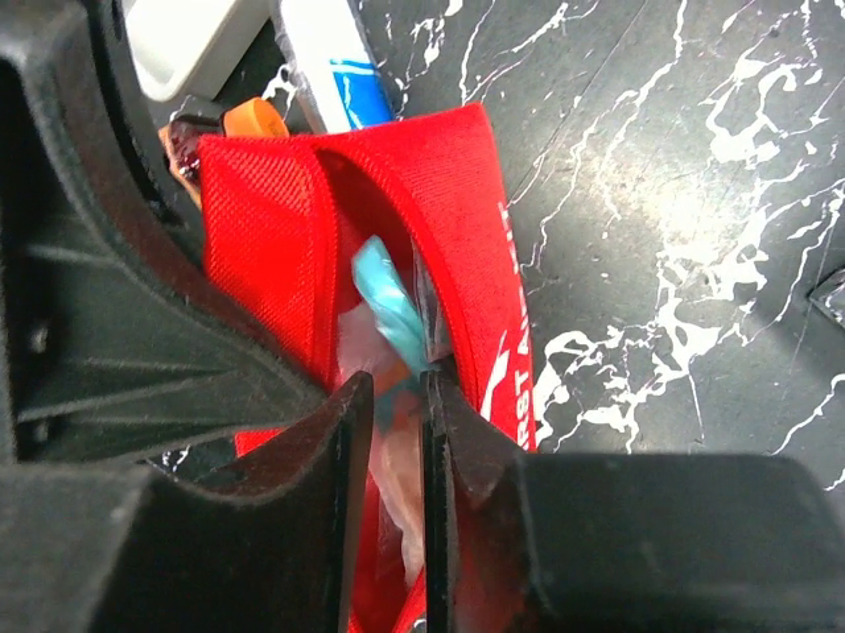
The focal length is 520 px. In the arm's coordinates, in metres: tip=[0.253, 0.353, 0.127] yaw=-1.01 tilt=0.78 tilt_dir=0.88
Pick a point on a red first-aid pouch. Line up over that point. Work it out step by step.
Red first-aid pouch: pixel (292, 205)
Spot straight below the gripper: (406, 371)
Error right in the picture ≈ -0.014 m
Error up in the picture ≈ 0.047 m
Picture right, in the arm's axes = (cos(yaw), sin(yaw)) = (cos(-1.01), sin(-1.01)) = (0.532, -0.847)
Picture up, in the arm's axes = (-sin(yaw), cos(yaw)) = (0.847, 0.532)
Move = error right · picture right + error up · picture up = -0.014 · (0.532, -0.847) + 0.047 · (0.847, 0.532) = (0.032, 0.037) m
Target = tip + move = (0.253, 0.353) + (0.032, 0.037) = (0.285, 0.390) m
Length of the move = √(0.032² + 0.037²) = 0.049 m
Lined up before moving (within 0.02 m)? 0.049 ≥ 0.02, so no
